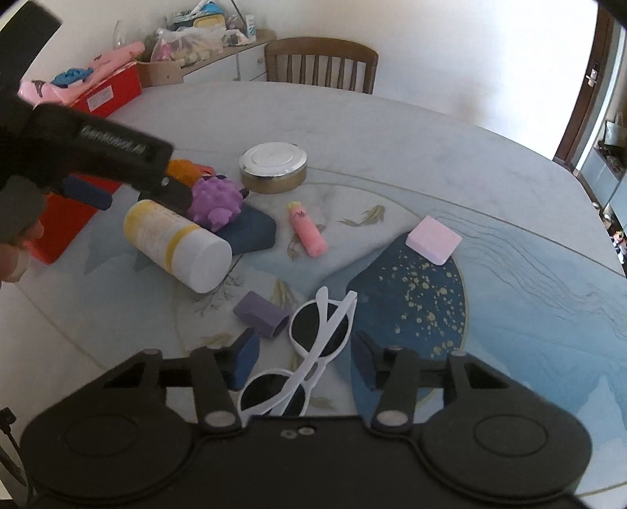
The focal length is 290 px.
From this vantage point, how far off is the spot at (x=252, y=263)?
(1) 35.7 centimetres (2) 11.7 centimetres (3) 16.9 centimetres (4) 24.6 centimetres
(4)
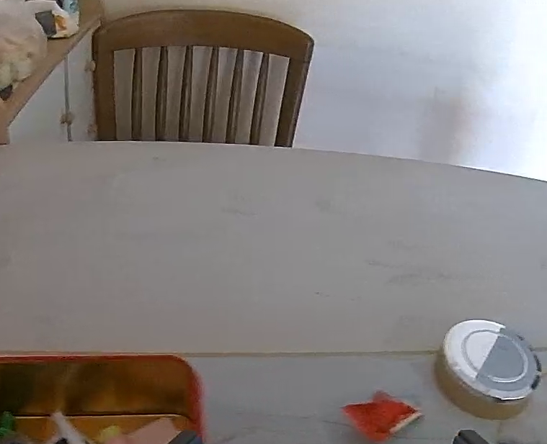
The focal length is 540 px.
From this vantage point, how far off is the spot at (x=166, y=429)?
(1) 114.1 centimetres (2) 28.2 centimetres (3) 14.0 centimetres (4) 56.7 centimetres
(2)
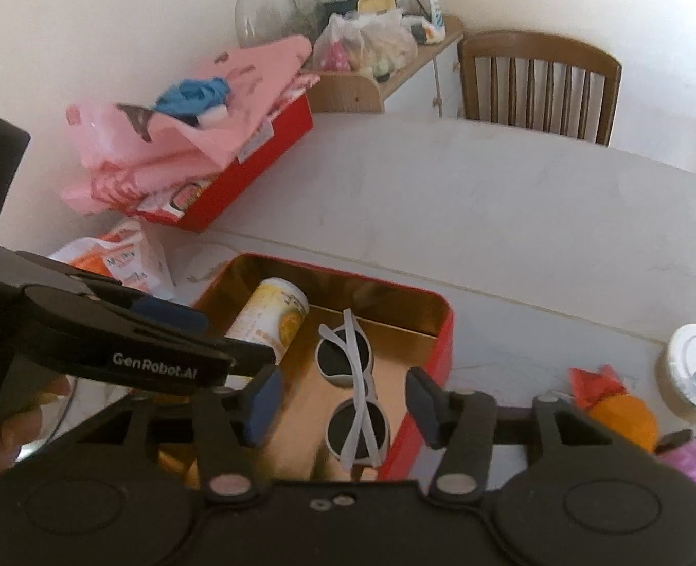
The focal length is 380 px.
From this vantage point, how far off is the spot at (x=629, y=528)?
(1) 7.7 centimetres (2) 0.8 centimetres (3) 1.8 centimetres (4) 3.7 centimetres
(4)
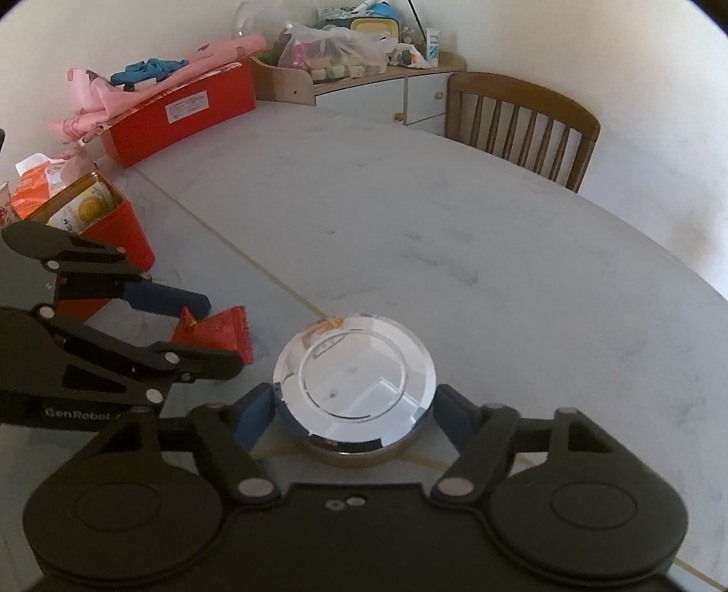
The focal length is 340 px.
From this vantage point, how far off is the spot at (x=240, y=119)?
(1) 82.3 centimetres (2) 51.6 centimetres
(2)
